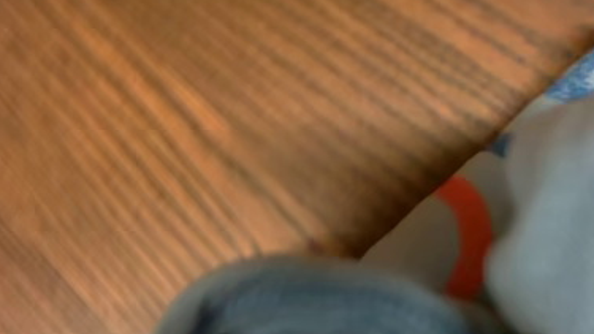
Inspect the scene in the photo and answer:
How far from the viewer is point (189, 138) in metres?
0.17

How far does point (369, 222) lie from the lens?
0.519 ft

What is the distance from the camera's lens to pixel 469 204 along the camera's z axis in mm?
122

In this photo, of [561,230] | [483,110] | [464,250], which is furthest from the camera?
[483,110]

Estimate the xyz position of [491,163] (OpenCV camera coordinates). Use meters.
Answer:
(0.051, -0.001, 0.130)

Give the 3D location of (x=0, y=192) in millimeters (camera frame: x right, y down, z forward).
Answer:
(-99, 9, 178)

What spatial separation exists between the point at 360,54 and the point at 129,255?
0.323ft

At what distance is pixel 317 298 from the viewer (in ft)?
0.39

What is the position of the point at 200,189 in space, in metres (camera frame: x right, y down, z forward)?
(-0.031, 0.007, 0.168)

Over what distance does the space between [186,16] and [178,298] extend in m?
0.09

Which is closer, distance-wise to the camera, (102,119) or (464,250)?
(464,250)

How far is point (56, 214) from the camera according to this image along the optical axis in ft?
0.57

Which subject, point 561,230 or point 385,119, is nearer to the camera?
point 561,230

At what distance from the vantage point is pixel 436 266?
120mm

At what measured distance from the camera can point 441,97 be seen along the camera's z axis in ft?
0.53

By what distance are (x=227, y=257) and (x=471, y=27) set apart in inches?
4.16

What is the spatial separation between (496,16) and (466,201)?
2.76 inches

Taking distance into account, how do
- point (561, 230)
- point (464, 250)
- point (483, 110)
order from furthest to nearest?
1. point (483, 110)
2. point (464, 250)
3. point (561, 230)

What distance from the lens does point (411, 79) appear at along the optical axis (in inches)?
6.38

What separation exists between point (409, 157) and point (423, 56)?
0.03 metres

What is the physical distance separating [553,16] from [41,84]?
167mm

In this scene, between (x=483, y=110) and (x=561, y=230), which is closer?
(x=561, y=230)

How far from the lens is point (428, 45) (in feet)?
0.53
